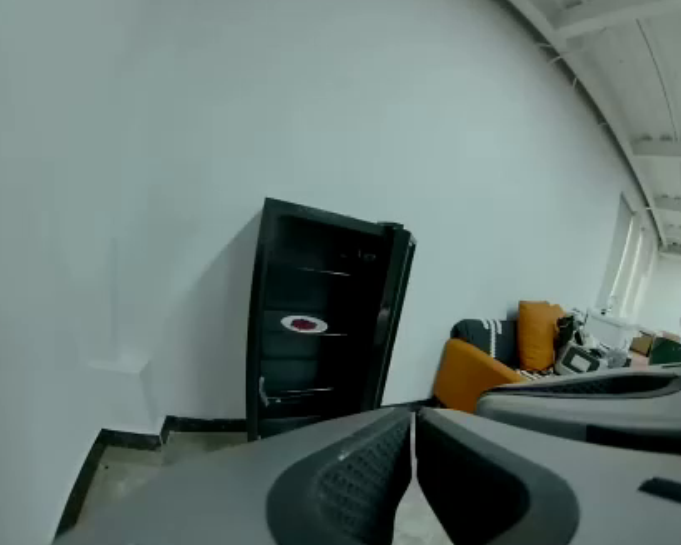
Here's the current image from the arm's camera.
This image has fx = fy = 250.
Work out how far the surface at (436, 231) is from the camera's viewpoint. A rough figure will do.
1.2 metres

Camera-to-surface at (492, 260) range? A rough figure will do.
1.4 metres

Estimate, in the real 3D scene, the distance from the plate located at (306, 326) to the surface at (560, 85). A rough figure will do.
2.6 metres

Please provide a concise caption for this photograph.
A robot's gripper faces an open black cabinet standing against a pale wall.

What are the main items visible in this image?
Gripper, black cabinet, plate, orange seat, cushions, assorted clutter

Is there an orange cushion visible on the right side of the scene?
Yes, an orange cushion is visible on the right side.

